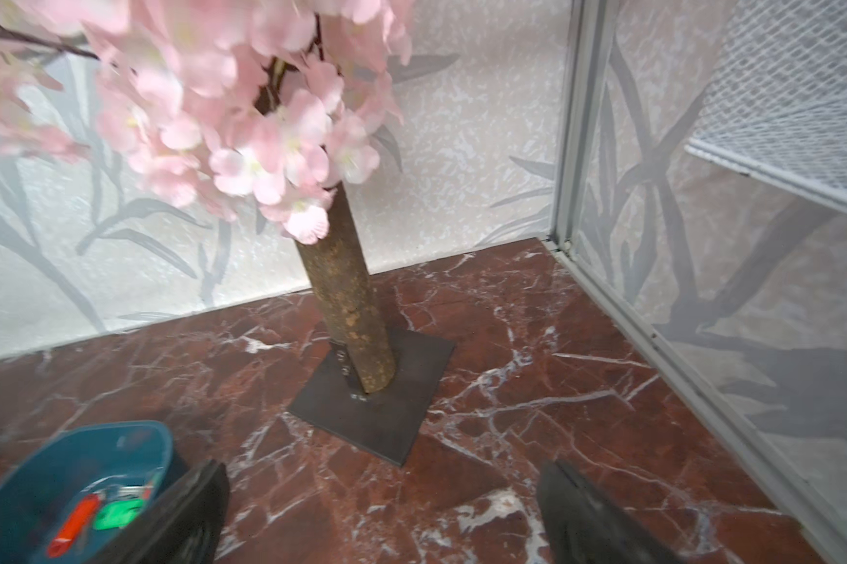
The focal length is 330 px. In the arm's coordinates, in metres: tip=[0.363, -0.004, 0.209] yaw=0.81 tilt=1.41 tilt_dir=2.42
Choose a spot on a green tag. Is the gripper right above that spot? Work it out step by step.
Green tag: at (121, 511)
Spot straight below the gripper: below the picture
Gap right in the picture ≈ -0.312 m
Gap up in the picture ≈ 0.088 m
Picture right, in the arm's axes = (cos(yaw), sin(yaw)) = (cos(0.81), sin(0.81)) = (0.689, 0.724)
Picture up, in the arm's axes = (-sin(yaw), cos(yaw)) = (-0.724, 0.689)
Move = gap right × picture right + gap up × picture up = -0.312 × (0.689, 0.724) + 0.088 × (-0.724, 0.689) = (-0.279, -0.165) m
Goal = tip + move = (0.363, -0.004) + (-0.279, -0.165) = (0.084, -0.169) m
Distance to move = √((-0.279)² + (-0.165)²) = 0.324 m
Lined up (within 0.02 m)? 0.324 ≥ 0.02, so no
